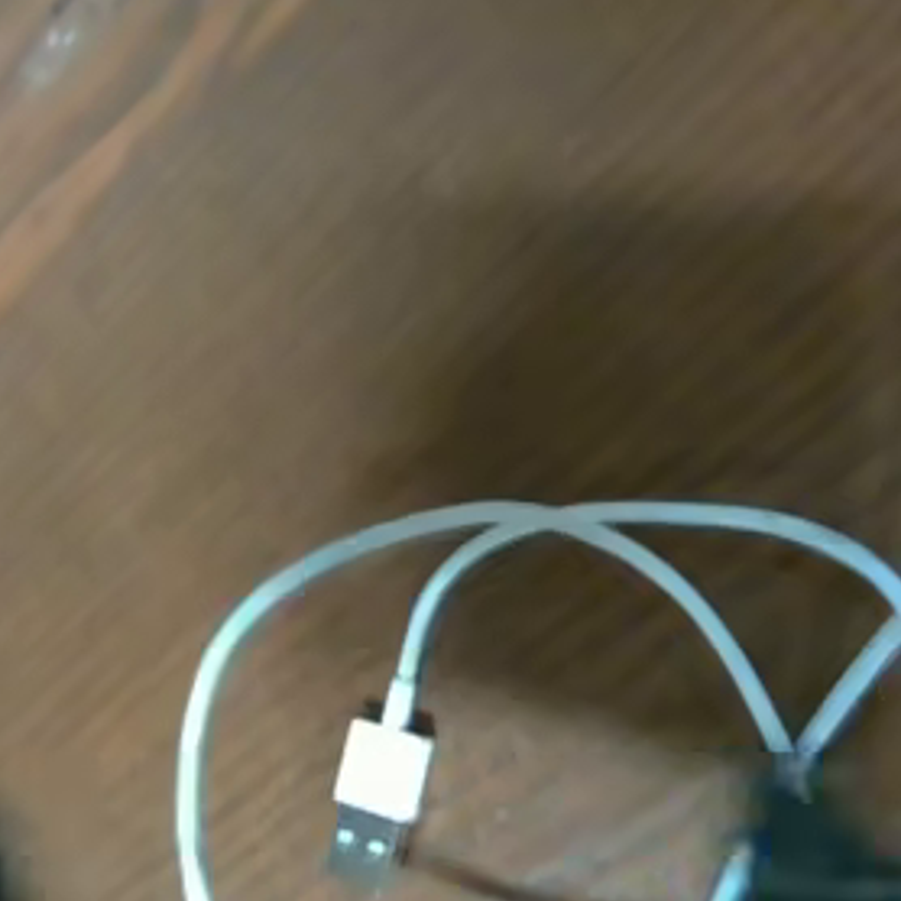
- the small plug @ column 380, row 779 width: 0.6 inches
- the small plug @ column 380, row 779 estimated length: 1.1 inches
